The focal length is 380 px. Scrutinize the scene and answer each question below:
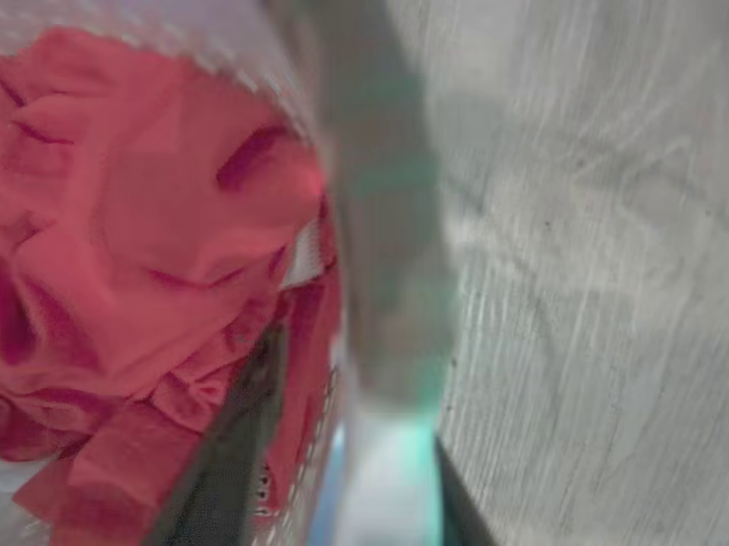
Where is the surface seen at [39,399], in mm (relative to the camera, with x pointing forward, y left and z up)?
(167, 163, -64)

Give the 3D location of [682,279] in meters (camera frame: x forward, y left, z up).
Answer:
(0.194, -0.151, -0.003)

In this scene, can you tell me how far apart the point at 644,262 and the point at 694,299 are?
0.098 feet

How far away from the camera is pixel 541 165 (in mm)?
194

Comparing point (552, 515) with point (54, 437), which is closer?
point (54, 437)

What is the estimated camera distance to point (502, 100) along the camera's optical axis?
7.55 inches

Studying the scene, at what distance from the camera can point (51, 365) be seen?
0.15m

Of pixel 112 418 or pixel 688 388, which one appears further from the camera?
pixel 688 388

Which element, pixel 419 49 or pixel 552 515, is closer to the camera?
pixel 419 49

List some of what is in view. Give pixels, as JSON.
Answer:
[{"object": "clothing", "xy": [82, 227]}]

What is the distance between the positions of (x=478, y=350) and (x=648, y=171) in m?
0.12

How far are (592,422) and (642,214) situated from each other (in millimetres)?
107

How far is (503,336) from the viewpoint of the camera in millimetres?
205

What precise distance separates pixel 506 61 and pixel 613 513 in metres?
0.24

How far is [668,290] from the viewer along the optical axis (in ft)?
0.64

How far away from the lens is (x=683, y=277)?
0.19 metres

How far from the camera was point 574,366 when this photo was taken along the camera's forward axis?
20.3 centimetres

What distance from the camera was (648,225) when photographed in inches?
7.61
